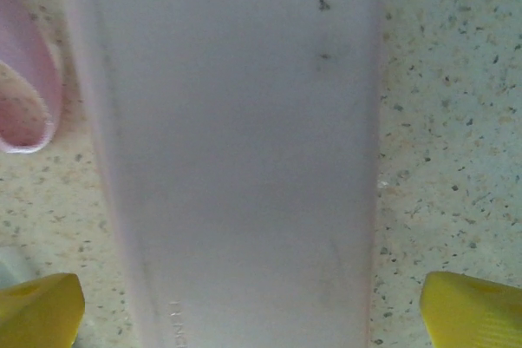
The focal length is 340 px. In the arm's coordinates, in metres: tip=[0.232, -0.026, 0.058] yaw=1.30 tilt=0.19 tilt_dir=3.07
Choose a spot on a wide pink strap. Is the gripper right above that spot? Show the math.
Wide pink strap: pixel (3, 35)
Going straight down, the gripper lands at: (253, 245)
Gap right in the image ≈ -0.081 m
Gap up in the image ≈ 0.071 m
Image right, in the arm's axes = (cos(yaw), sin(yaw)) = (cos(1.30), sin(1.30)) = (0.267, 0.964)
Image up, in the arm's axes = (-sin(yaw), cos(yaw)) = (-0.964, 0.267)
Move = gap right × image right + gap up × image up = -0.081 × (0.267, 0.964) + 0.071 × (-0.964, 0.267) = (-0.090, -0.059) m
New position = tip + move = (0.232, -0.026) + (-0.090, -0.059) = (0.142, -0.085) m
Length of the move = √((-0.090)² + (-0.059)²) = 0.108 m
Lined up (within 0.02 m)? 0.108 ≥ 0.02, so no
